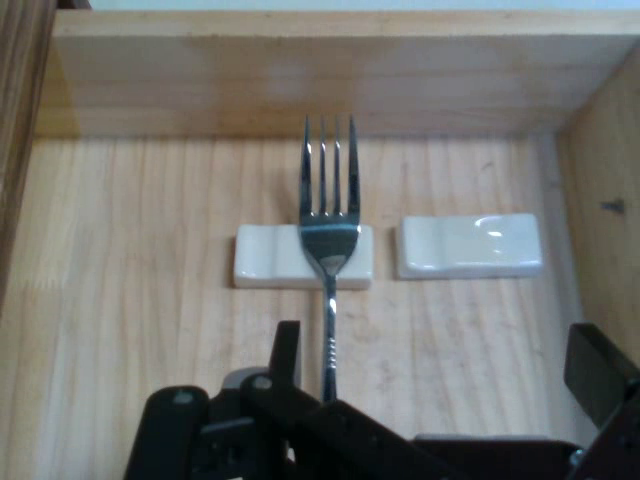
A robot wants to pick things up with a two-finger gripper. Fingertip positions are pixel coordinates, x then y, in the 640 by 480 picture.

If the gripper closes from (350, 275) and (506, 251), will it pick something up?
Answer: No

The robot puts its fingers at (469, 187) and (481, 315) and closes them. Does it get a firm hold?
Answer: Yes

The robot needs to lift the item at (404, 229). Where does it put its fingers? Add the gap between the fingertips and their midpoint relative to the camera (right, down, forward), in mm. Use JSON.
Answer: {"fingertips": [[461, 205], [471, 296]], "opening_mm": 53, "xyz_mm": [80, 6, 334]}

